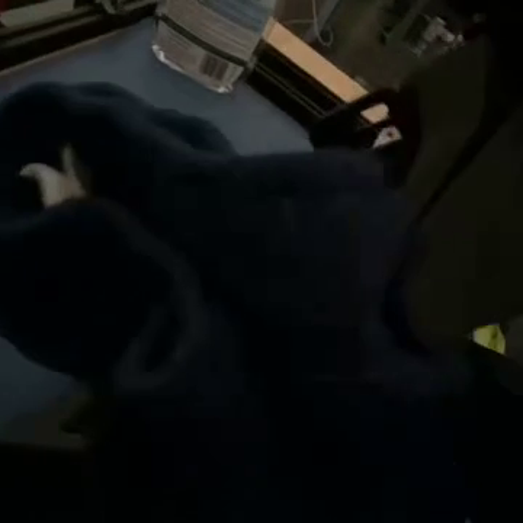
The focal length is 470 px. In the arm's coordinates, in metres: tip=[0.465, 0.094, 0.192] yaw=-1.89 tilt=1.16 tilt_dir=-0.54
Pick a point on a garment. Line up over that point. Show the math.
Garment: at (238, 291)
Spot straight below the gripper: (314, 348)
Gap right in the picture ≈ -0.027 m
Gap up in the picture ≈ -0.007 m, after correcting for the viewing angle (in raw pixels, the point is above the landing spot)
Picture right, in the arm's axes = (cos(yaw), sin(yaw)) = (cos(-1.89), sin(-1.89)) = (-0.314, -0.949)
Picture up, in the arm's axes = (-sin(yaw), cos(yaw)) = (0.949, -0.314)
Move = gap right * picture right + gap up * picture up = -0.027 * (-0.314, -0.949) + (-0.007) * (0.949, -0.314) = (0.002, 0.028) m
Goal = tip + move = (0.465, 0.094) + (0.002, 0.028) = (0.467, 0.122) m
Length of the move = sqrt(0.002^2 + 0.028^2) = 0.028 m
Lined up to begin with (within 0.02 m)? 0.028 >= 0.02, so no
